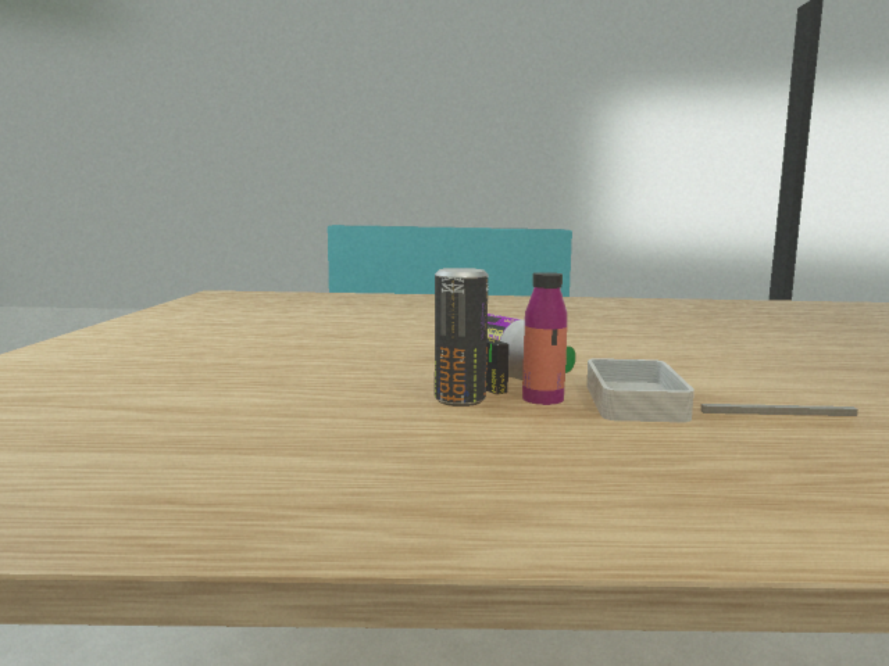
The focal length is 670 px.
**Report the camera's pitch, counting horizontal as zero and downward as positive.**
About 11 deg.

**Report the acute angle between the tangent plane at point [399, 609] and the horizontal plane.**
About 90 deg.

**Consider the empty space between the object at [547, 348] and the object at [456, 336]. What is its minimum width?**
About 3.8 cm.

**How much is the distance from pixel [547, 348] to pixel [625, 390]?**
About 8.9 cm.

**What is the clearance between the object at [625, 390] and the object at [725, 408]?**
About 1.7 cm.

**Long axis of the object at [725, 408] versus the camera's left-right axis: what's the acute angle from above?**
About 4 deg.

